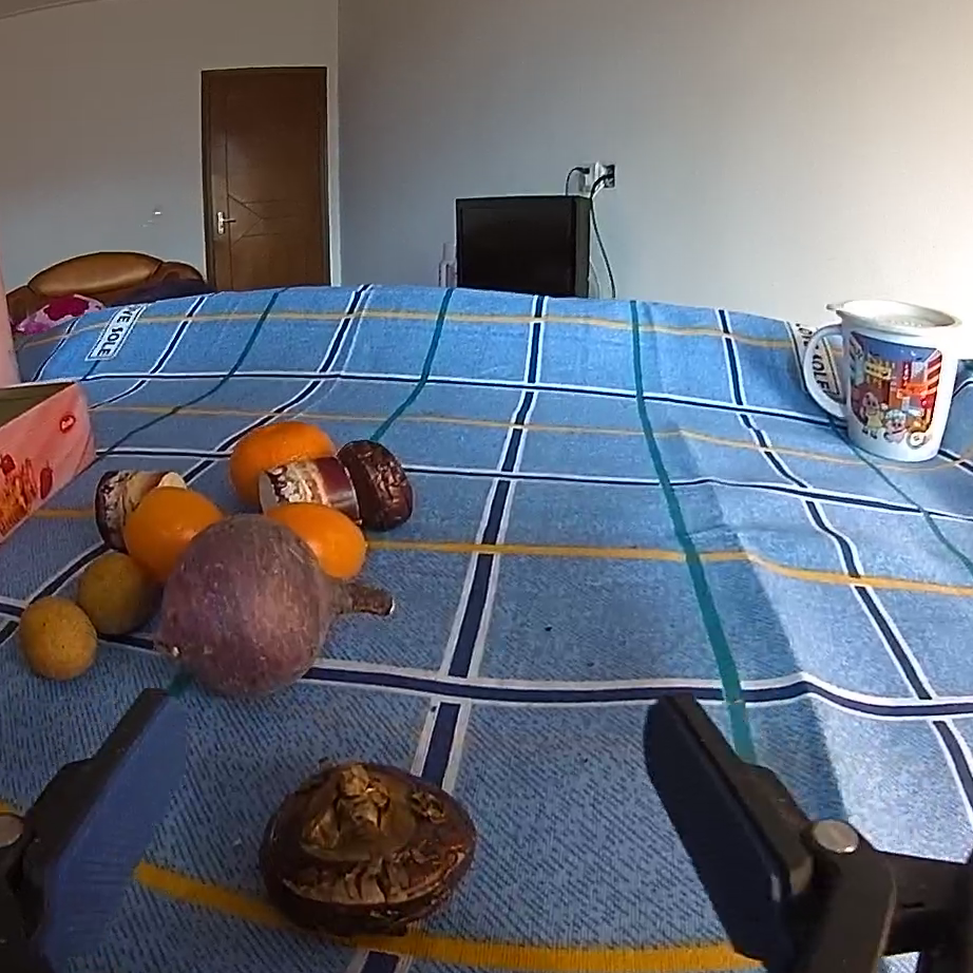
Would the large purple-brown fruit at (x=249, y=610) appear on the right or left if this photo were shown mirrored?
right

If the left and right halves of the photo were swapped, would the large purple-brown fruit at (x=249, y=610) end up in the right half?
yes

